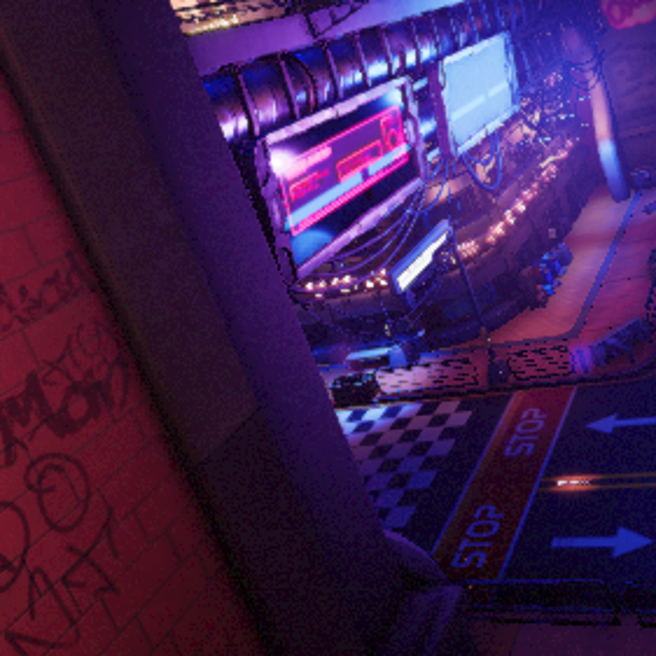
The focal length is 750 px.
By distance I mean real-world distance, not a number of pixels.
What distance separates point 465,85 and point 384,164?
6407mm

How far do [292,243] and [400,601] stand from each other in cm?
719

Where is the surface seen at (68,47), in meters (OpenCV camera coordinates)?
(-3.02, -3.38, 9.15)

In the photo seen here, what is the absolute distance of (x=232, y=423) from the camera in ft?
35.4

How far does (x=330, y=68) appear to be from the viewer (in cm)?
1776

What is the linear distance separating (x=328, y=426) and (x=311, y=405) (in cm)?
58

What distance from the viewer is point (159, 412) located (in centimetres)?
1024

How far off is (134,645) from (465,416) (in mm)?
22025

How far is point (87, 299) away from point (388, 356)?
28.7 m

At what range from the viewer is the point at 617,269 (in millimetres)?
36611

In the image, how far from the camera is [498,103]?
25.8 meters

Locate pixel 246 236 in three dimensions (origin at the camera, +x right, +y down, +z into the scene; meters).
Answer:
(-1.29, -1.61, 13.01)

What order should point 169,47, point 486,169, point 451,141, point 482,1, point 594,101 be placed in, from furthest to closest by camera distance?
1. point 594,101
2. point 486,169
3. point 482,1
4. point 451,141
5. point 169,47

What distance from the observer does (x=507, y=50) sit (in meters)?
26.1

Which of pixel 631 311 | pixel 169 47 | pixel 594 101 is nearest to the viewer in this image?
pixel 169 47

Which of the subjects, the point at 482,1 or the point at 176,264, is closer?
the point at 176,264

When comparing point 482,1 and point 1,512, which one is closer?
point 1,512

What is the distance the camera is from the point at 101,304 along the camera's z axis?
9.71 m

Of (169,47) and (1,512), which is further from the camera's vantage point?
(169,47)

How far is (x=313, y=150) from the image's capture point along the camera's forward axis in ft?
53.3

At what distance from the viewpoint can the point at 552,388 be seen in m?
29.5

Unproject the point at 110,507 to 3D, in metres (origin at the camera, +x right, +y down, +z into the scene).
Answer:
(-2.31, 1.88, 9.68)

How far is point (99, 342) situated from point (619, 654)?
14315 millimetres
